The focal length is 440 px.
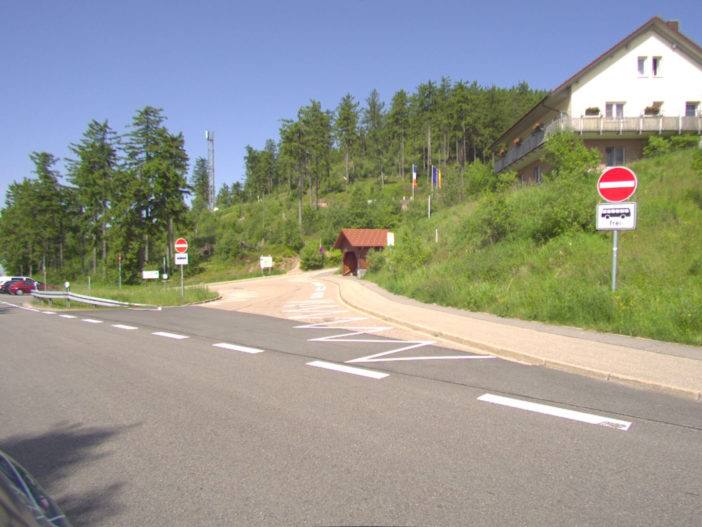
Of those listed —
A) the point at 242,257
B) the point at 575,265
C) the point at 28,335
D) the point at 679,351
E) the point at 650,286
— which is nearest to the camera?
the point at 679,351

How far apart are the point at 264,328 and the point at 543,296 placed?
6.96 metres

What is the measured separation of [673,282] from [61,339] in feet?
45.8

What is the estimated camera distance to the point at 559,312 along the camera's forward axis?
9.43 meters

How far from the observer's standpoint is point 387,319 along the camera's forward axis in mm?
12069

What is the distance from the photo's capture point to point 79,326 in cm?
1342

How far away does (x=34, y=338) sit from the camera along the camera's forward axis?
35.0 ft

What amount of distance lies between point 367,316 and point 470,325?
13.3 feet

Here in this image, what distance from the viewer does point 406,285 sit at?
19.0 metres

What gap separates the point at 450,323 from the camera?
33.1 ft

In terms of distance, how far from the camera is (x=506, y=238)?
59.2 feet

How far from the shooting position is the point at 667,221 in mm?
12013

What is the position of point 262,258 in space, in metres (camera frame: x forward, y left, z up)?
(54.07, 10.77, 0.53)

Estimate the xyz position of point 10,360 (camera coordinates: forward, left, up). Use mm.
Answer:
(7865, 5918, -1634)

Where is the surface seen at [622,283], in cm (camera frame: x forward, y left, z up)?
(1060, -674, -48)

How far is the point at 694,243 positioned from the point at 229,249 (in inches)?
2012

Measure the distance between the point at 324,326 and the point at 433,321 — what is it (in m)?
2.91

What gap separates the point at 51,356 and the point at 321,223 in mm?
62731

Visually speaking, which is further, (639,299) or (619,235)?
(619,235)

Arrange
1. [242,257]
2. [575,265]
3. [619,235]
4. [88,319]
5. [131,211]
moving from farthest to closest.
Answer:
[242,257]
[131,211]
[88,319]
[619,235]
[575,265]

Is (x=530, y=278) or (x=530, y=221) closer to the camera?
(x=530, y=278)

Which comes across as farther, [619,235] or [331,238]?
[331,238]

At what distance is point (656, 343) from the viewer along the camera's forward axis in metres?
6.84
